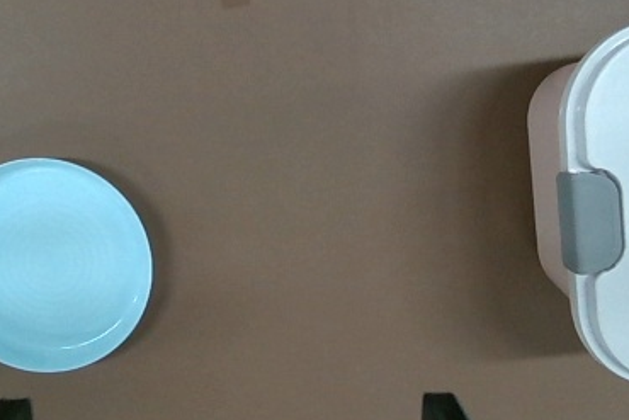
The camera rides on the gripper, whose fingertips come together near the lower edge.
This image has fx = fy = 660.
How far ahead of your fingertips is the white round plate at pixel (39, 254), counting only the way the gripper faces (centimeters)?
39.9 centimeters
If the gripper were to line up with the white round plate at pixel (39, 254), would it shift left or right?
Left
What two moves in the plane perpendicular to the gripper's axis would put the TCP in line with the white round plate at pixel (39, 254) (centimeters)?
19.2 centimeters left, 5.4 centimeters down
